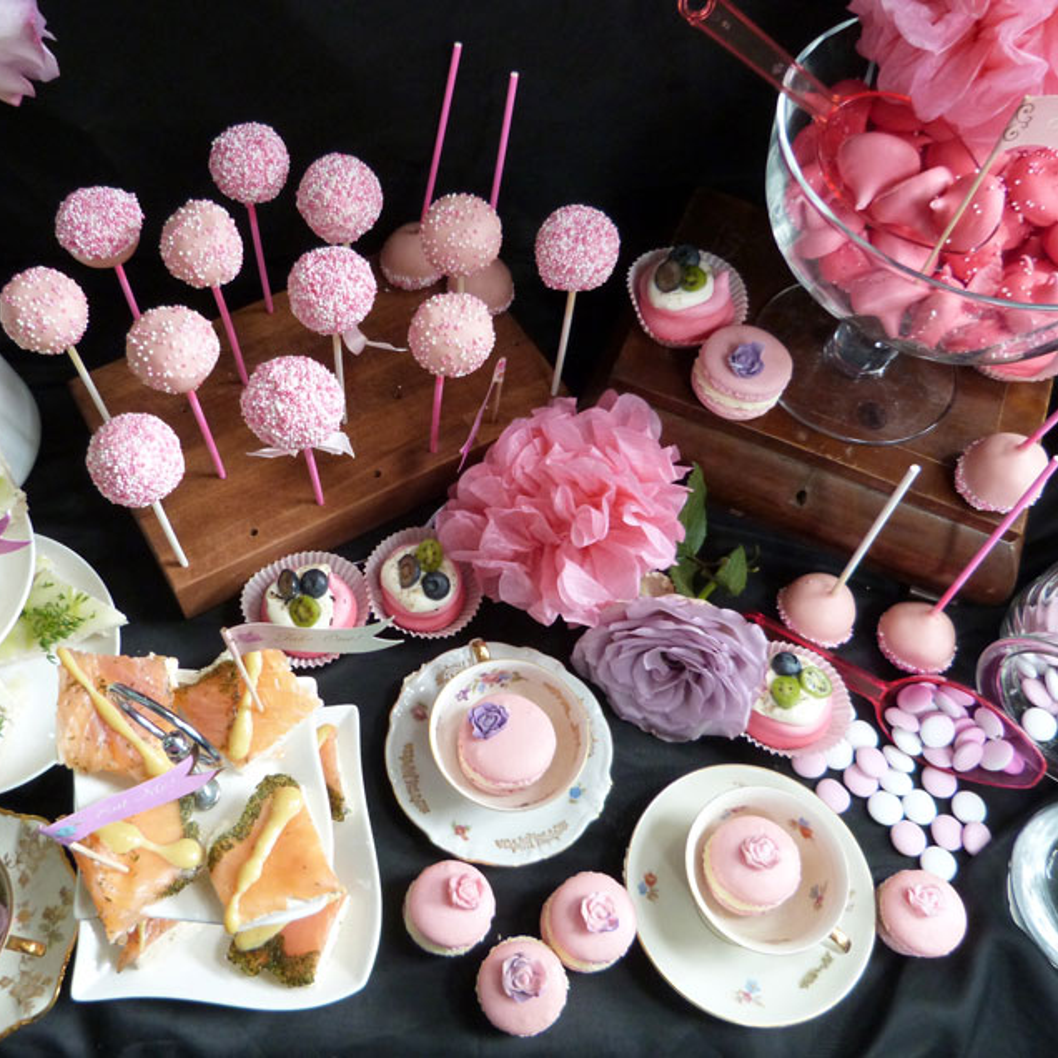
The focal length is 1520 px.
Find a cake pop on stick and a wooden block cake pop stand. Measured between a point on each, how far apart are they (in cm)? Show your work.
Cake pop on stick: at (930, 622), depth ≈ 82.7 cm
Wooden block cake pop stand: at (281, 484), depth ≈ 85.3 cm
Difference across the image ≈ 36.3 cm
Depth difference = 85.3 - 82.7 = 2.6 cm
Total distance = sqrt(difference across the image^2 + depth difference^2) = sqrt(36.3^2 + 2.6^2) = 36.4 cm
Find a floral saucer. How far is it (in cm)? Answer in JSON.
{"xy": [719, 957], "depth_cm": 76.2}
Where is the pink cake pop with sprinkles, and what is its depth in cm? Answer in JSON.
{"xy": [574, 260], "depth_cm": 77.6}
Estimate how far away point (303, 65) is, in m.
0.83
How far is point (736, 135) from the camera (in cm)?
87.9
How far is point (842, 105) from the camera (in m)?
0.74
